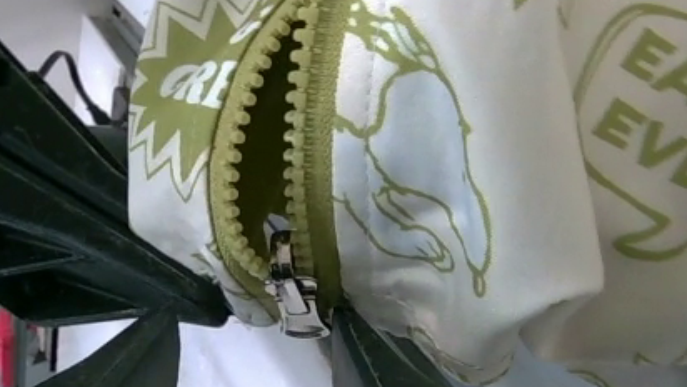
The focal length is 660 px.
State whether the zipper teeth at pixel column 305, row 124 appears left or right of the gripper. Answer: right
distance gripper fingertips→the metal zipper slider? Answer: 1.9 centimetres
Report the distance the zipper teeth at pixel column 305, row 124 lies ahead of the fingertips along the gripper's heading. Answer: 0.9 centimetres
